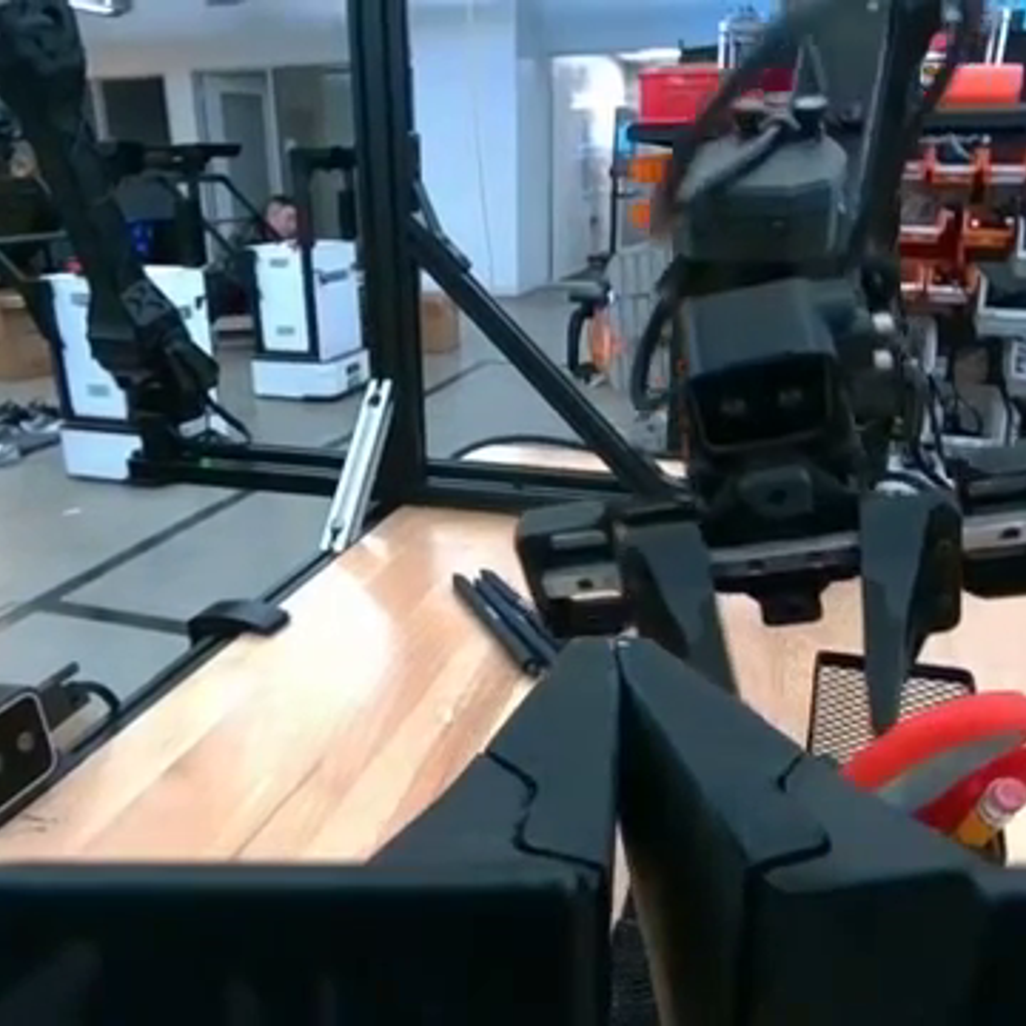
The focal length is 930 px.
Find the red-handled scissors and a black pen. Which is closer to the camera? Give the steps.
Red-handled scissors: pixel (947, 742), depth ≈ 22.4 cm
Black pen: pixel (471, 597), depth ≈ 60.3 cm
Comparison: 22.4 < 60.3
Closer to the camera: red-handled scissors
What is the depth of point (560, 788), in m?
0.068
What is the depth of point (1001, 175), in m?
2.017
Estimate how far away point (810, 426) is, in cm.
29.0
